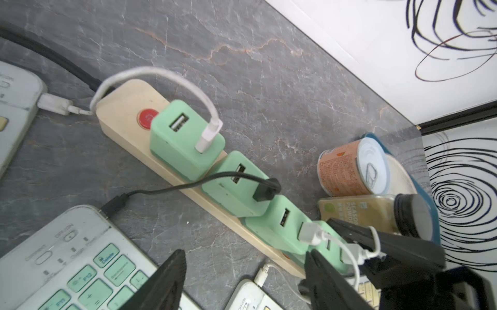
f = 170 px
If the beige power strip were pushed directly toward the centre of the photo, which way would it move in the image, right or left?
right
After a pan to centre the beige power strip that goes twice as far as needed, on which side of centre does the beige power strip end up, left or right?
right
